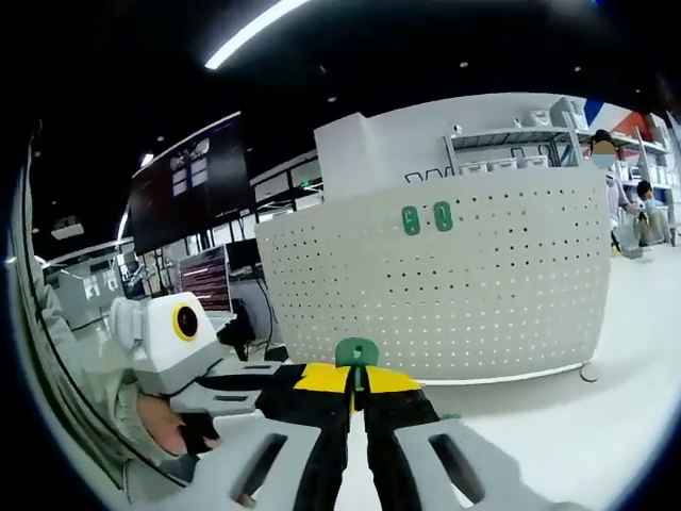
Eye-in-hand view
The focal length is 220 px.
> Check which of the curved white pegboard wall at x=500, y=287 and the green hook assembly at x=356, y=353 is farther from the camera.
The curved white pegboard wall, it's more distant.
> What is the distance between the camera and pixel x=236, y=291?
I'd estimate 250.8 cm.
> Between the green hook assembly at x=356, y=353 and pixel x=430, y=170, what's the distance?
Straight line: 276.3 cm.
> I'm trying to figure out if pixel x=236, y=306 or pixel x=394, y=242 is closer to the camera. Which?
Pixel x=394, y=242 is closest.
> What's the distance from my viewpoint to pixel x=483, y=221?
Around 28.7 cm.
> depth of pixel x=428, y=254 relative to pixel x=333, y=393, how much more
About 25.8 cm further away.
> Please tell me the depth of pixel x=430, y=170 as seen from the camera.
Pixel x=430, y=170 sits about 245.4 cm away.
